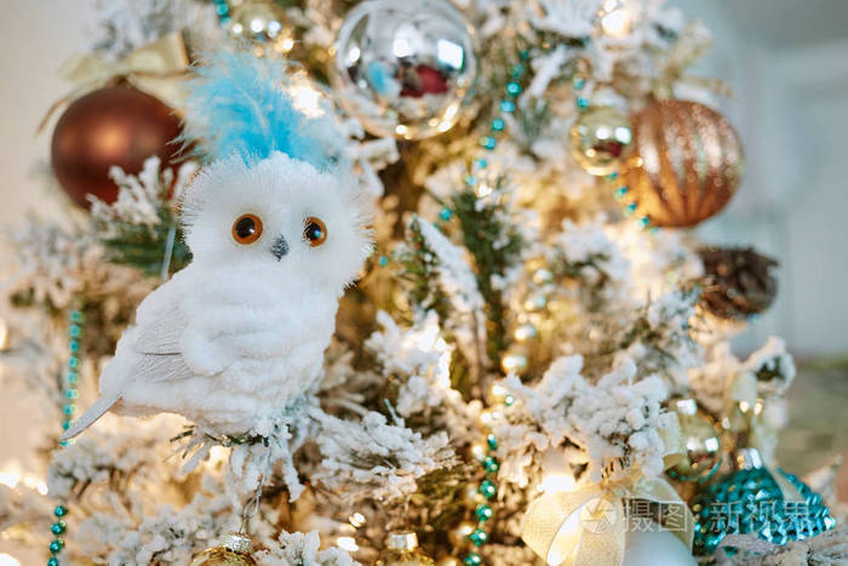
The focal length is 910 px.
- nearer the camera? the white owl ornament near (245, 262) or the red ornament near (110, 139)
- The white owl ornament.
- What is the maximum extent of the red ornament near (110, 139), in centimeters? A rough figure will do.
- Approx. 7 centimetres.
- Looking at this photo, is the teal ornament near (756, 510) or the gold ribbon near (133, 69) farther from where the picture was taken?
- The gold ribbon.
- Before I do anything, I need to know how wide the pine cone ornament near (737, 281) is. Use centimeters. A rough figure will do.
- Approx. 6 centimetres.
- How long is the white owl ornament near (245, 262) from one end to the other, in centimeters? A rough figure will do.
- Approx. 17 centimetres.
